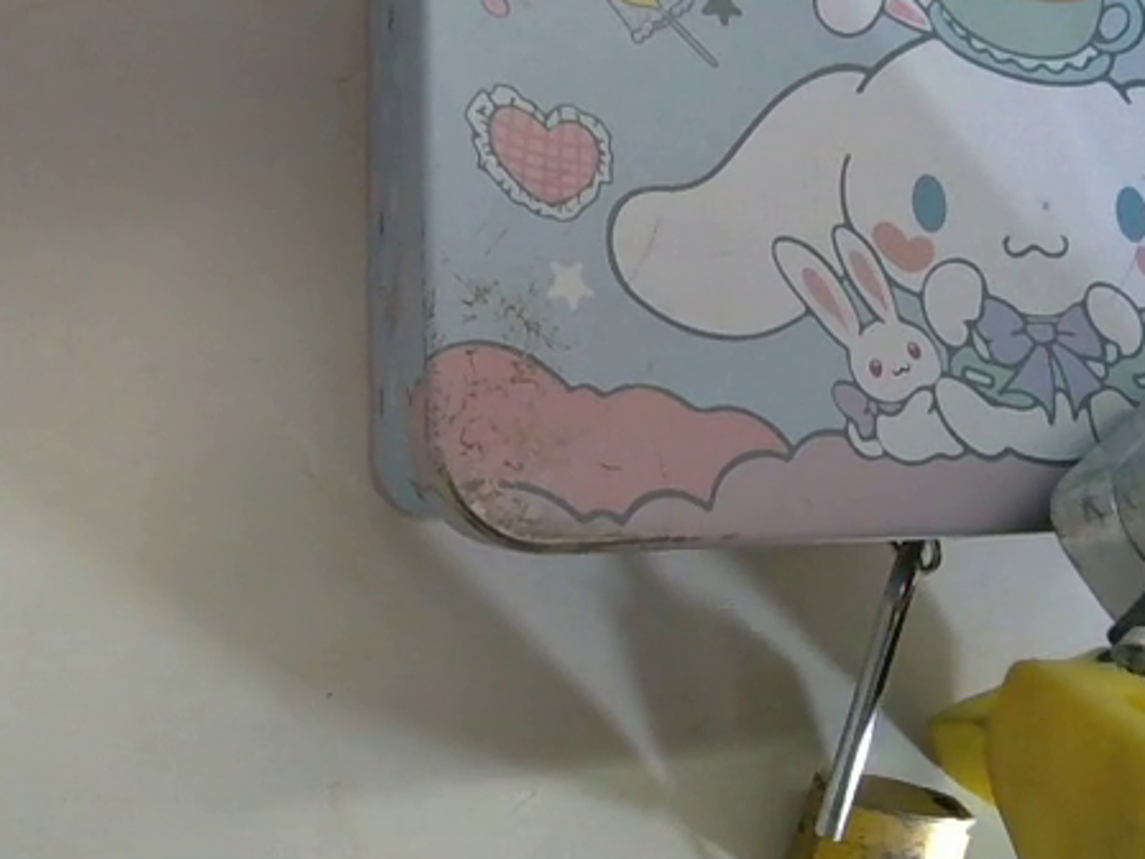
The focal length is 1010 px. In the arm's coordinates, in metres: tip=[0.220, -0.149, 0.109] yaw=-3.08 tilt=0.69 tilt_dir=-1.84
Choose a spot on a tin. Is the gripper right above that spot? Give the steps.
Tin: at (798, 116)
Going straight down, the gripper lands at: (349, 631)
Error right in the picture ≈ 0.052 m
Error up in the picture ≈ 0.073 m
Picture right, in the arm's axes = (cos(yaw), sin(yaw)) = (cos(-3.08), sin(-3.08)) = (-0.998, -0.062)
Picture up, in the arm's axes = (-sin(yaw), cos(yaw)) = (0.062, -0.998)
Move = error right × picture right + error up × picture up = 0.052 × (-0.998, -0.062) + 0.073 × (0.062, -0.998) = (-0.047, -0.076) m
Target = tip + move = (0.220, -0.149) + (-0.047, -0.076) = (0.173, -0.225) m
Length of the move = √((-0.047)² + (-0.076)²) = 0.089 m
Lined up (within 0.02 m)? 0.089 ≥ 0.02, so no
